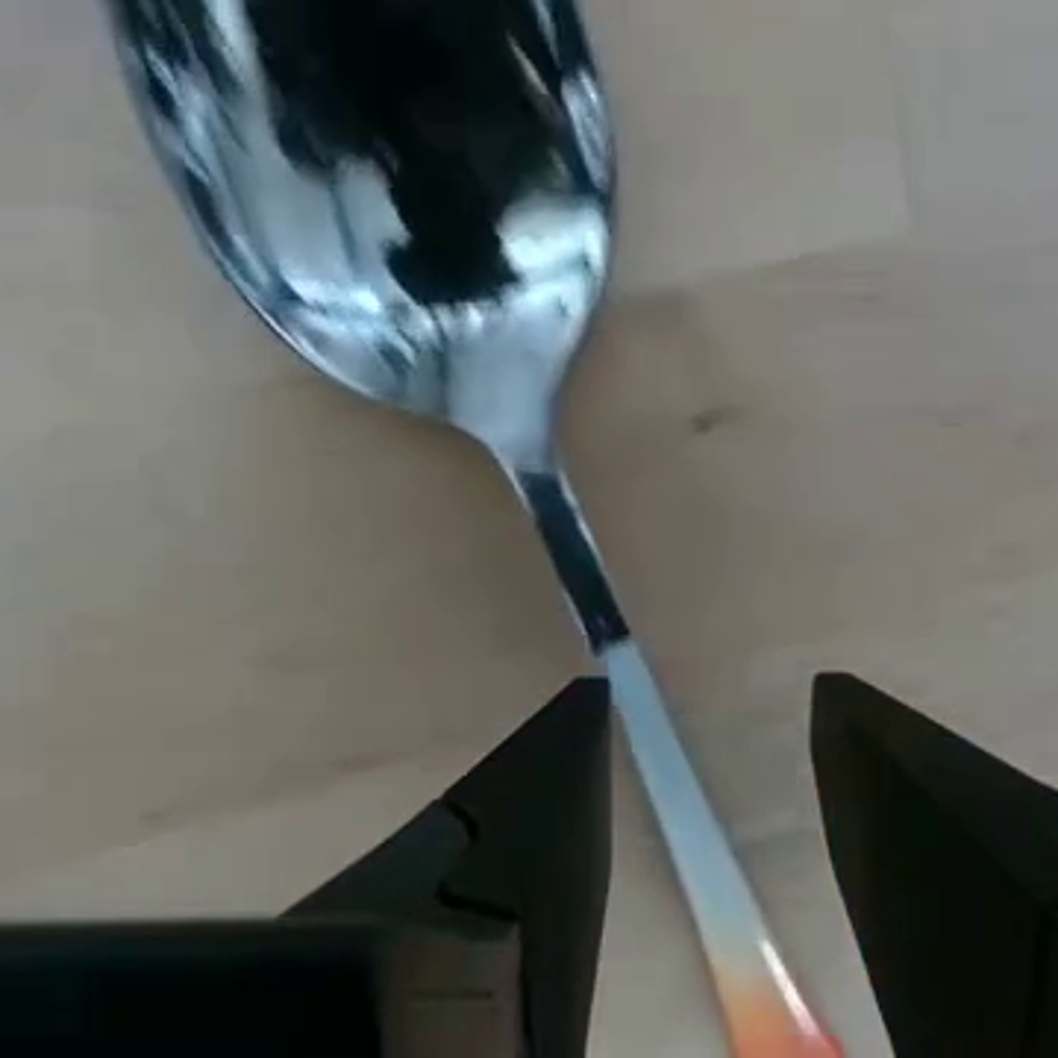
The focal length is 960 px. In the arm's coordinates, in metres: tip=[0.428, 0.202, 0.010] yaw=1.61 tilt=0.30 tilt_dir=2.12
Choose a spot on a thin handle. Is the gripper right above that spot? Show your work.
Thin handle: pixel (683, 806)
Spot straight below the gripper: (676, 674)
Gap right in the picture ≈ 0.001 m
Gap up in the picture ≈ -0.018 m
Picture right, in the arm's axes = (cos(yaw), sin(yaw)) = (cos(1.61), sin(1.61)) = (-0.039, 0.999)
Picture up, in the arm's axes = (-sin(yaw), cos(yaw)) = (-0.999, -0.039)
Move = gap right · picture right + gap up · picture up = 0.001 · (-0.039, 0.999) + (-0.018) · (-0.999, -0.039) = (0.018, 0.002) m
Target = tip + move = (0.428, 0.202) + (0.018, 0.002) = (0.446, 0.204) m
Length of the move = √(0.018² + 0.002²) = 0.018 m
Lined up (within 0.02 m)? 0.018 < 0.02, so yes
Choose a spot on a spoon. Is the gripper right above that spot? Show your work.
Spoon: pixel (377, 130)
Spot straight below the gripper: (676, 674)
Gap right in the picture ≈ -0.034 m
Gap up in the picture ≈ 0.061 m
Picture right, in the arm's axes = (cos(yaw), sin(yaw)) = (cos(1.61), sin(1.61)) = (-0.039, 0.999)
Picture up, in the arm's axes = (-sin(yaw), cos(yaw)) = (-0.999, -0.039)
Move = gap right · picture right + gap up · picture up = -0.034 · (-0.039, 0.999) + 0.061 · (-0.999, -0.039) = (-0.060, -0.036) m
Target = tip + move = (0.428, 0.202) + (-0.060, -0.036) = (0.368, 0.166) m
Length of the move = √((-0.060)² + (-0.036)²) = 0.070 m
Lined up (within 0.02 m)? 0.070 ≥ 0.02, so no
